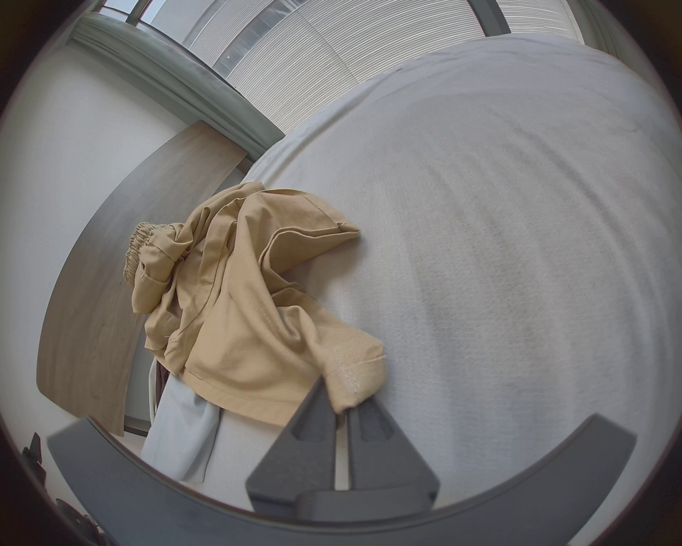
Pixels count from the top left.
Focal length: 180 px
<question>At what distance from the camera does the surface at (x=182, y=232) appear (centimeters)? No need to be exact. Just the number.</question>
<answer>16</answer>
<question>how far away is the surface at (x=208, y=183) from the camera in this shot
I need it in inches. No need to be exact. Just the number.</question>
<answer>29</answer>
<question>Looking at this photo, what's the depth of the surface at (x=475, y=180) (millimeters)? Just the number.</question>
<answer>86</answer>
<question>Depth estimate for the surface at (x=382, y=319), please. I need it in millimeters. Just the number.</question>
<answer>87</answer>
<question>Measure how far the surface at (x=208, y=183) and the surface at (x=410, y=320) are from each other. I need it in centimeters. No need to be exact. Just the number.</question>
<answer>106</answer>
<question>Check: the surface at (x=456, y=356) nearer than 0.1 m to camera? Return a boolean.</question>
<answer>True</answer>
